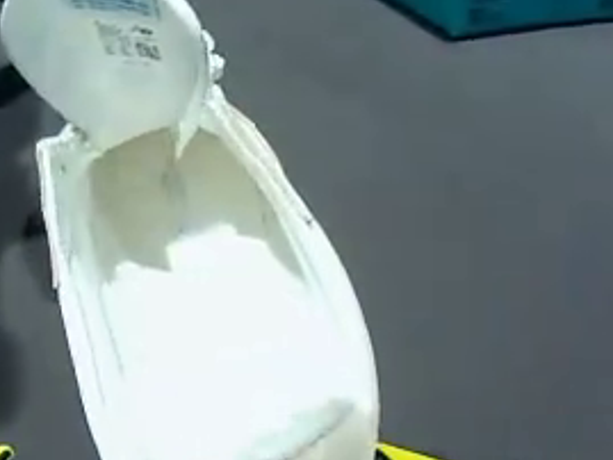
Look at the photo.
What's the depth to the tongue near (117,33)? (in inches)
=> 5.2 inches
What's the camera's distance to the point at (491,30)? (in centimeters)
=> 41.1 centimeters
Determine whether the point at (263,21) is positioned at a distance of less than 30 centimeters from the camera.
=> No
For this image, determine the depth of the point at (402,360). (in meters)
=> 0.207 meters
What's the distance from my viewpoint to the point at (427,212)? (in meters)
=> 0.264 meters
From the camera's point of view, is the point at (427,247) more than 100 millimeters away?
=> Yes
